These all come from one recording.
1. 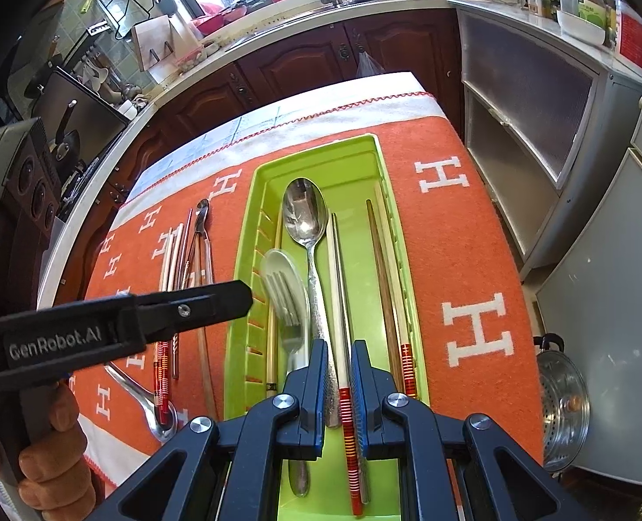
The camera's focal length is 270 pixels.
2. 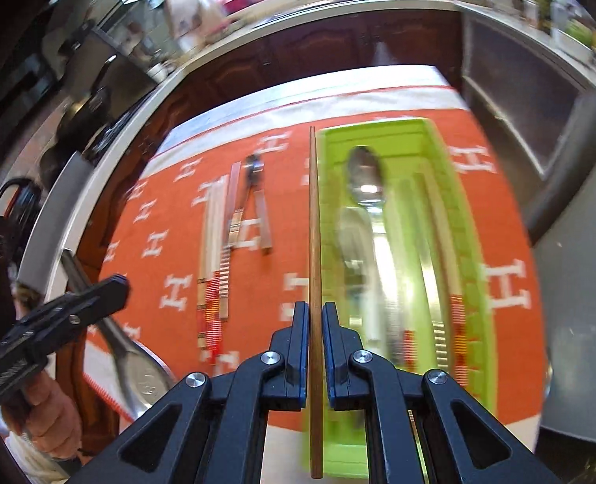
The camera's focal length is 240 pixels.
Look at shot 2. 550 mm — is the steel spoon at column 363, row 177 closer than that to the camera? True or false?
true
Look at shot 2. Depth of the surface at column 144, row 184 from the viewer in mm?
510 mm
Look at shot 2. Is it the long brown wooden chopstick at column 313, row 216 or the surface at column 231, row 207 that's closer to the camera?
the long brown wooden chopstick at column 313, row 216
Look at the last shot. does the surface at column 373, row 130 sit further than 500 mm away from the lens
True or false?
false
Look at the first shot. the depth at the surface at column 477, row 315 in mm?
167 mm
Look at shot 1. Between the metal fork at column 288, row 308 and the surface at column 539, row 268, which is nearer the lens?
the metal fork at column 288, row 308
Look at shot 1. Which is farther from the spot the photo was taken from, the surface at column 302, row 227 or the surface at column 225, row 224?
the surface at column 225, row 224
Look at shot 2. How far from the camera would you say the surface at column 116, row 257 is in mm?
417 mm
